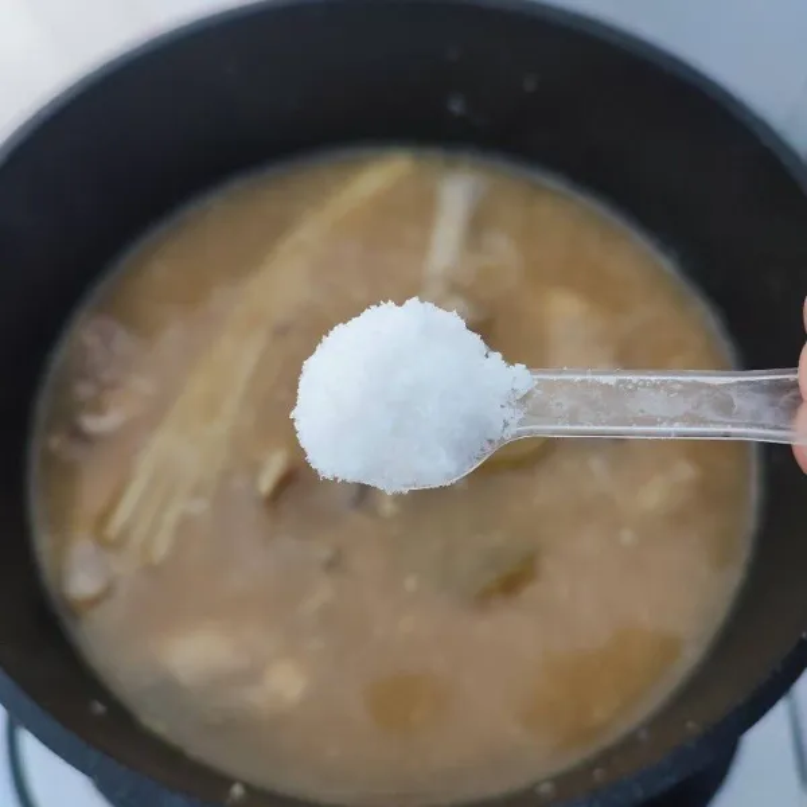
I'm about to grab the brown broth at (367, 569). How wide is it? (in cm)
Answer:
approx. 21.0 cm
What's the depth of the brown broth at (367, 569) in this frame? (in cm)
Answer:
approx. 51.9 cm
